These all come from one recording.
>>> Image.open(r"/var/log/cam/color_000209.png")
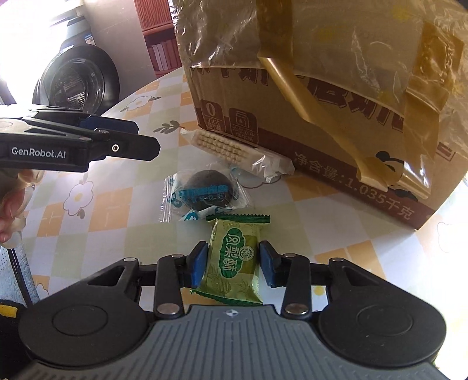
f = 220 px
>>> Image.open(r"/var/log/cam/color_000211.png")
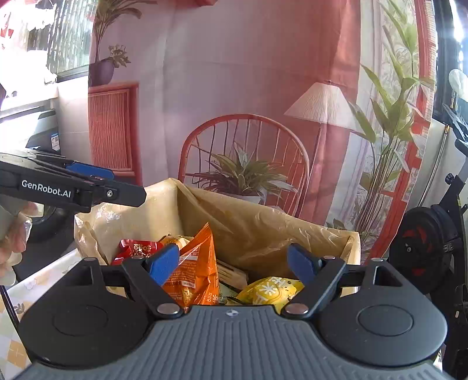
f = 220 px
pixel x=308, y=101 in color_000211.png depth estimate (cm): 55.6
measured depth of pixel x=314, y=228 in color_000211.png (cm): 25.7
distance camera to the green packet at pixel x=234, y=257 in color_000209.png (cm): 12.0
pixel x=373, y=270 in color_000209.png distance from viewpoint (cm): 14.3
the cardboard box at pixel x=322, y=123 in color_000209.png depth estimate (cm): 9.6
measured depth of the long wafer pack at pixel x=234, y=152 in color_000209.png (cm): 19.1
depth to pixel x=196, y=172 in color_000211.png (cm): 66.0
